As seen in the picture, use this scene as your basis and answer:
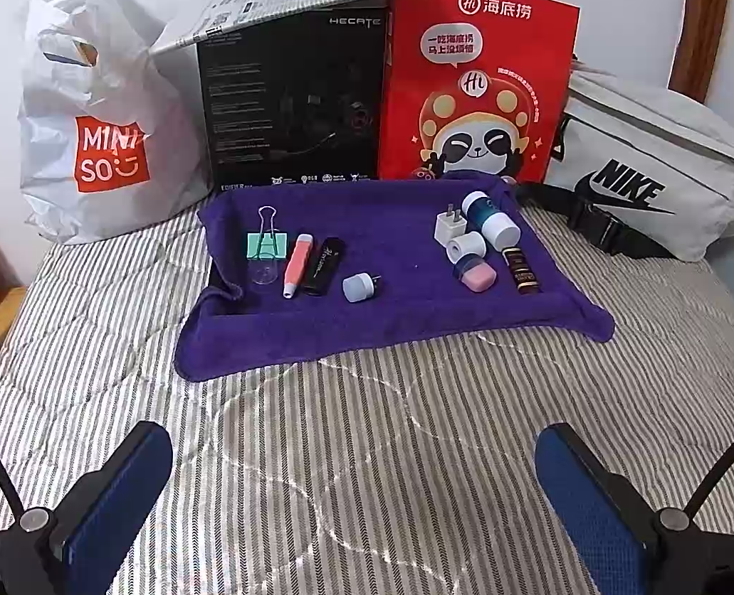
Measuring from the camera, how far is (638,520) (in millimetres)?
65

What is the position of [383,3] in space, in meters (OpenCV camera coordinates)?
(0.020, -0.319, 0.394)

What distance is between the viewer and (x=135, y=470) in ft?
0.275

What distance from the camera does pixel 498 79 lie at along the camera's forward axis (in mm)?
453

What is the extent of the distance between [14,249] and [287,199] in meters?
0.571

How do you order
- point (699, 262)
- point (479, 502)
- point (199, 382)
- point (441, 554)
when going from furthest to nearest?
point (699, 262) > point (199, 382) > point (479, 502) > point (441, 554)

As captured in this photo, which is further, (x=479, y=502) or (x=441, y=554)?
(x=479, y=502)

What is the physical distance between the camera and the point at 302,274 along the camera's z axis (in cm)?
41.5

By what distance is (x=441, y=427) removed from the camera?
1.034 feet

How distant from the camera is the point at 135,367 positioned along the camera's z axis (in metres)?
0.341

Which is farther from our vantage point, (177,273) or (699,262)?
(699,262)

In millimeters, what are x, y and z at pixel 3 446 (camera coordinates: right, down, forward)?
(-313, 130, 263)

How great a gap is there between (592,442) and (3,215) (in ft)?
2.935

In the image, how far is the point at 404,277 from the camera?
1.398 ft

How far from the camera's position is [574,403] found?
1.087 feet

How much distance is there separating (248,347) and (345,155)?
0.288 m

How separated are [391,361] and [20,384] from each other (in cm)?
35.2

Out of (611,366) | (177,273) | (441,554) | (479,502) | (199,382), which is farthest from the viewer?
(177,273)

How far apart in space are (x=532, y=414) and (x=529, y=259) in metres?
0.182

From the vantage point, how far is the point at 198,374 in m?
0.332

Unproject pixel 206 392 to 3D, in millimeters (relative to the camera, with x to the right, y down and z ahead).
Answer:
(-128, 77, 327)

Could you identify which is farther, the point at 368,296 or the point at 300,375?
the point at 368,296

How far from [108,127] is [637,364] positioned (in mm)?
579
